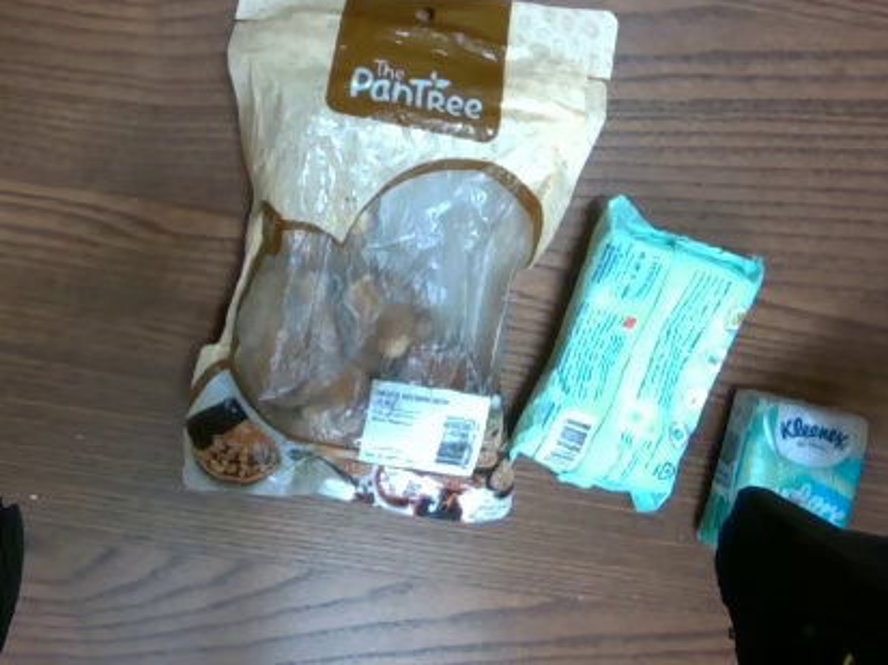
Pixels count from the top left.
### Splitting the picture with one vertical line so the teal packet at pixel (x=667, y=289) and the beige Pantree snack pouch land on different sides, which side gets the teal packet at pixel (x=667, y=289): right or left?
right

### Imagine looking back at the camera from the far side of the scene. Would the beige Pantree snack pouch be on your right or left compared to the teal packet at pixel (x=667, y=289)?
right

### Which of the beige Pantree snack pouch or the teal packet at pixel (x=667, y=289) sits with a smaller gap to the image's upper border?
the beige Pantree snack pouch

